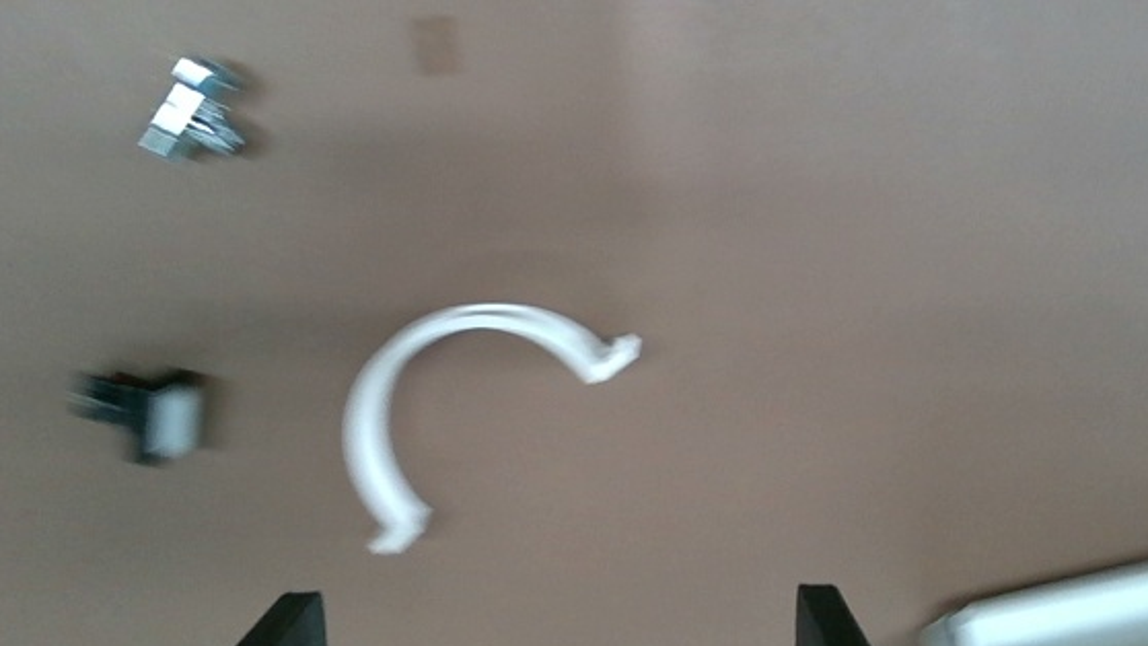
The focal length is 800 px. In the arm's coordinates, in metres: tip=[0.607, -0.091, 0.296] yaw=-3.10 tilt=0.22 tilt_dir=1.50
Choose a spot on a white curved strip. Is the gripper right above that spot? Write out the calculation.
White curved strip: pixel (476, 321)
Where the gripper would land: (608, 252)
Offset right in the picture ≈ -0.077 m
Offset up in the picture ≈ -0.037 m
Picture right, in the arm's axes = (cos(yaw), sin(yaw)) = (cos(-3.10), sin(-3.10)) = (-0.999, -0.042)
Picture up, in the arm's axes = (-sin(yaw), cos(yaw)) = (0.042, -0.999)
Move = offset right × picture right + offset up × picture up = -0.077 × (-0.999, -0.042) + (-0.037) × (0.042, -0.999) = (0.075, 0.040) m
New position = tip + move = (0.607, -0.091) + (0.075, 0.040) = (0.682, -0.051) m
Length of the move = √(0.075² + 0.040²) = 0.085 m
Lined up (within 0.02 m)? 0.085 ≥ 0.02, so no
